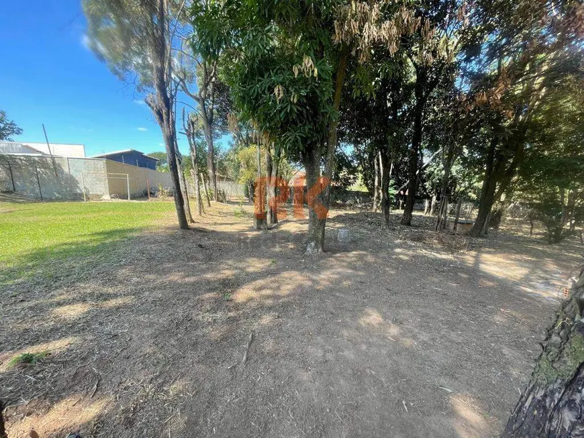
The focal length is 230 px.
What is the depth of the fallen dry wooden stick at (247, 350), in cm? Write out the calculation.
Edges: (252, 331), (242, 365)
Real size: about 33.1 cm
Size in pixels = sqrt((252 - 242)^2 + (365 - 331)^2) = 35 px
Depth = focal length * real size / size in pixels = 230 * 33.1 / 35 = 217.5 cm
